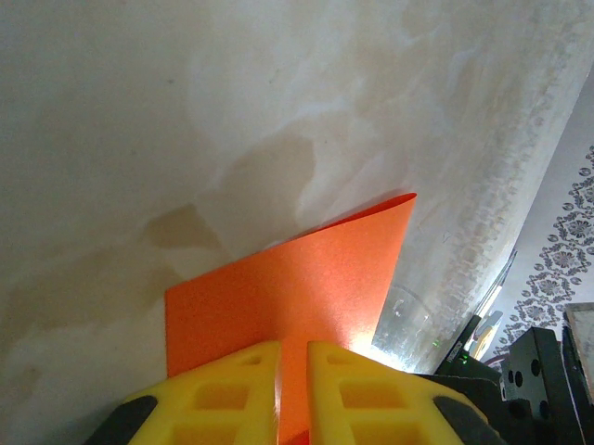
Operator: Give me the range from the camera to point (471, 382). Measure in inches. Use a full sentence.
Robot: In this image, the depth of point (471, 382) is roughly 5.8 in.
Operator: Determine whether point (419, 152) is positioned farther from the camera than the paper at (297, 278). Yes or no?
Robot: Yes
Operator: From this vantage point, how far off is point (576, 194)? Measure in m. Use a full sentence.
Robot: The distance between the lens and point (576, 194) is 0.565 m.
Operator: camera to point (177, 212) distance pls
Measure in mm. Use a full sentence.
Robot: The range from the camera to point (177, 212) is 57 mm.
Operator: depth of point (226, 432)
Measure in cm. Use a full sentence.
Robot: From the viewpoint of this photo, point (226, 432) is 5.8 cm away.
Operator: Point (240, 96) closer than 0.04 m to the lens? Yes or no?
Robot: No
